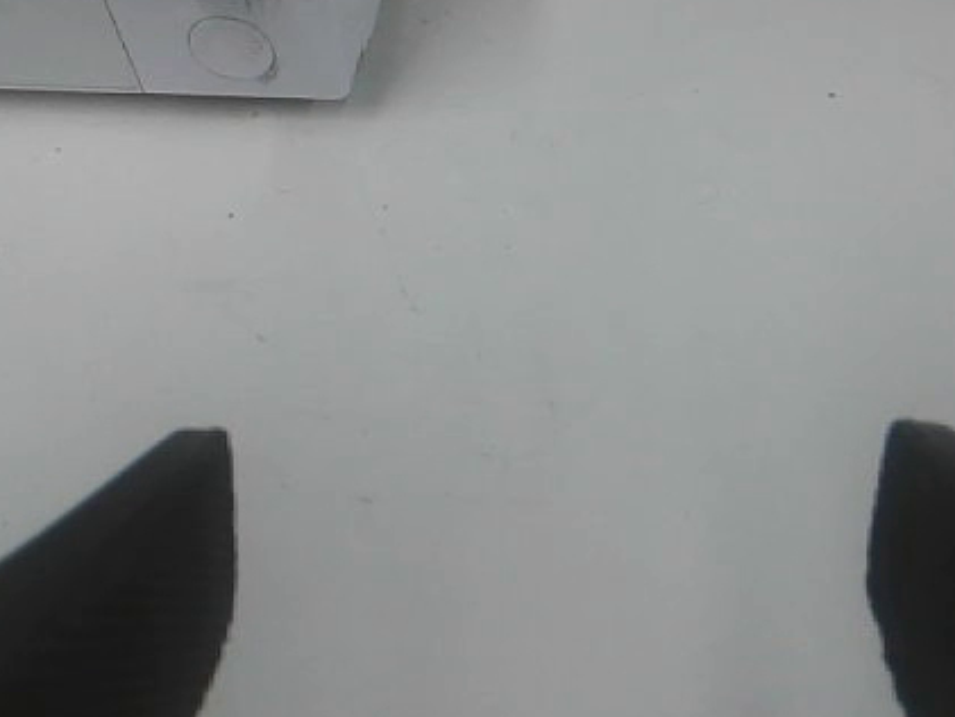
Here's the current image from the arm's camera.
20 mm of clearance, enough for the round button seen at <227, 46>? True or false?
False.
